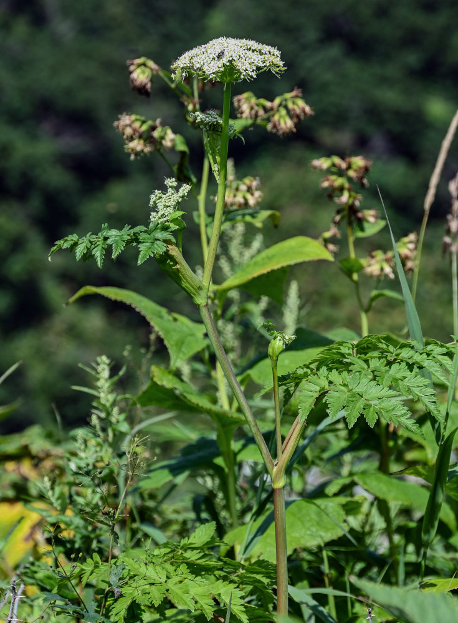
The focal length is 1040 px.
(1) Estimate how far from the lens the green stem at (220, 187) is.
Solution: 91.2 cm.
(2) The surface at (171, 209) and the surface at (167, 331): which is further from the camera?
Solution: The surface at (167, 331).
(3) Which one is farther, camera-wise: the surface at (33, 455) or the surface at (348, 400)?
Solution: The surface at (33, 455).
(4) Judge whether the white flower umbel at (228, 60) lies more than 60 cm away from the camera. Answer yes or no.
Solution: Yes.
